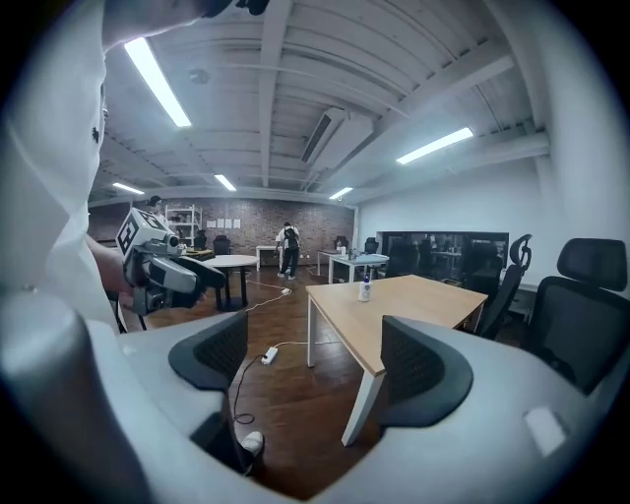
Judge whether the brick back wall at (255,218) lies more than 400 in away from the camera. No
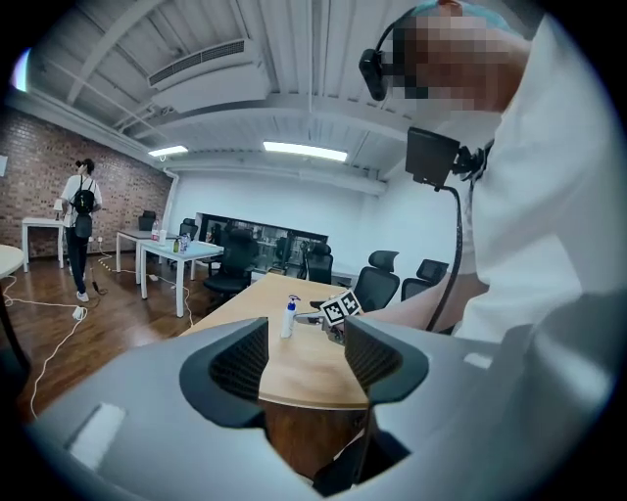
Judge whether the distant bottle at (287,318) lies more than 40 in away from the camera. No
